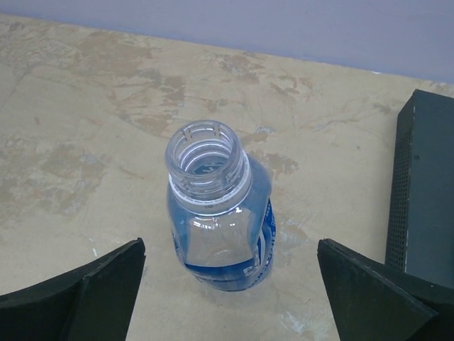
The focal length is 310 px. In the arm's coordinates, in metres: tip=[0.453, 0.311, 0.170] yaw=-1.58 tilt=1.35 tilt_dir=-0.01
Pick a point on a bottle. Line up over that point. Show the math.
Bottle: pixel (218, 180)
Where the gripper would land: (231, 250)
Gap right in the image ≈ -0.004 m
Gap up in the image ≈ 0.007 m
Image right, in the arm's axes = (cos(yaw), sin(yaw)) = (cos(-1.58), sin(-1.58)) = (-0.009, -1.000)
Image up, in the arm's axes = (-sin(yaw), cos(yaw)) = (1.000, -0.009)
Move = gap right × image right + gap up × image up = -0.004 × (-0.009, -1.000) + 0.007 × (1.000, -0.009) = (0.007, 0.004) m
Target = tip + move = (0.453, 0.311) + (0.007, 0.004) = (0.460, 0.315) m
Distance to move = √(0.007² + 0.004²) = 0.008 m
Lined up before the move (within 0.02 m)? 0.008 < 0.02, so yes
